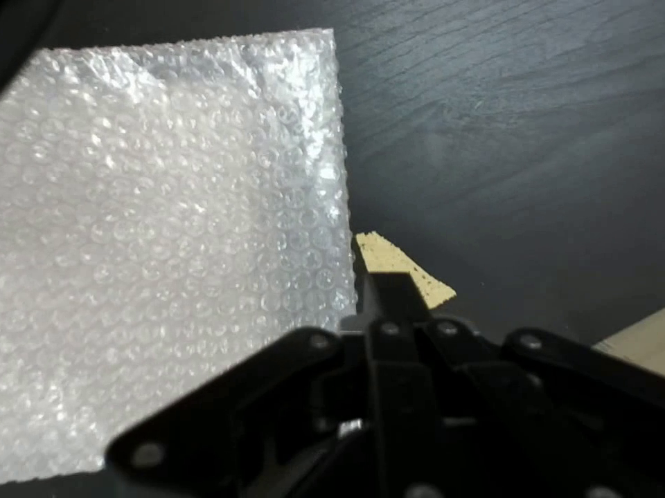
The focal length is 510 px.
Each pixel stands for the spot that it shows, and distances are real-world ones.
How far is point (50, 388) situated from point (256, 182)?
0.16 metres

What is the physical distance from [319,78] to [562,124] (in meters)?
0.12

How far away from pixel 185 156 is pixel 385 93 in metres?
0.11

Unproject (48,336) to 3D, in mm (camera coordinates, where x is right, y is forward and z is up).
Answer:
(-150, 259, -47)

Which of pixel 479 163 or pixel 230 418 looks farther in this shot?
pixel 479 163

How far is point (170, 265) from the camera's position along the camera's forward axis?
10.52 inches

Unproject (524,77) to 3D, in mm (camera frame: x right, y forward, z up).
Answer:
(94, 259, 85)

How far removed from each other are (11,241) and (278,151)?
14.6 centimetres

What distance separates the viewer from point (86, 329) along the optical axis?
26.3cm

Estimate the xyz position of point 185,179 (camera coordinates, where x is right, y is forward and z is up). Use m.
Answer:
(-0.077, 0.263, 0.037)

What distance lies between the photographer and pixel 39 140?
0.25m

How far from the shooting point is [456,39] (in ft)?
0.84

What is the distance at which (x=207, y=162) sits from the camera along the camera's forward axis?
0.865ft

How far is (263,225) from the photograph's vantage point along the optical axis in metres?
0.27

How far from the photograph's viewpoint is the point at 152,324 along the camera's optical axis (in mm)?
268

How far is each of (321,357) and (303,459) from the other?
2.4 cm

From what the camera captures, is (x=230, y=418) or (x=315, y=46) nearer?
(x=230, y=418)

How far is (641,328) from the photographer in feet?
0.88

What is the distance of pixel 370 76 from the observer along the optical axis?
26.1cm

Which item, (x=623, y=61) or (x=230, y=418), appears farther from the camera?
(x=623, y=61)

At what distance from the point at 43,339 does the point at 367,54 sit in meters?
0.23
